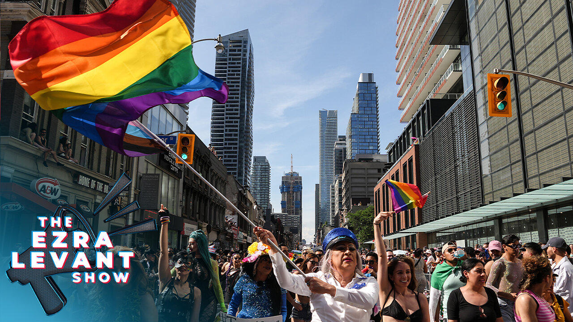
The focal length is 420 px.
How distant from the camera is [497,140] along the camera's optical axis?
1083 inches

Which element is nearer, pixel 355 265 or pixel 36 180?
pixel 355 265

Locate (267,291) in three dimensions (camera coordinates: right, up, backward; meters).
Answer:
(-0.25, -1.70, -5.46)

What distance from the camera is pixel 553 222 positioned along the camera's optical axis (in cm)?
2150

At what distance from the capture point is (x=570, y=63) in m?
19.5

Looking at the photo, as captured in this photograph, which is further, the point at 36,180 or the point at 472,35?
the point at 472,35

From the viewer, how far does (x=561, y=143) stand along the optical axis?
20.4 meters

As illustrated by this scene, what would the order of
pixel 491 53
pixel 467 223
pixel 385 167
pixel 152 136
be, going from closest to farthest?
pixel 152 136
pixel 491 53
pixel 467 223
pixel 385 167

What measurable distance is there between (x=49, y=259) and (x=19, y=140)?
1122 cm

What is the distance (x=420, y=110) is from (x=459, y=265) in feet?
155

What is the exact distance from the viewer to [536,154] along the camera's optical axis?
893 inches

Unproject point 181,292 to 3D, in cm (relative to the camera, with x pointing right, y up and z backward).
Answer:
(-130, -163, -520)

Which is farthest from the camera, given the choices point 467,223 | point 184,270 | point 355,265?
point 467,223

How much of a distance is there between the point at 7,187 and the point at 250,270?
458 inches

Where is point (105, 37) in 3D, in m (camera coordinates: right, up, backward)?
(-2.23, 1.53, -5.19)

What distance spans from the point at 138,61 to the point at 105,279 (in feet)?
9.79

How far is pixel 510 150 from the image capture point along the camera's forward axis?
25.6 meters

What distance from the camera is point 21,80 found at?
468 centimetres

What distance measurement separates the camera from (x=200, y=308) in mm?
5305

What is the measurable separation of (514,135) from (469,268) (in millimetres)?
23204

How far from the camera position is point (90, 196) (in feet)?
67.1

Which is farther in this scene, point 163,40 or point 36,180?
point 36,180

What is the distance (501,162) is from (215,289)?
85.7ft
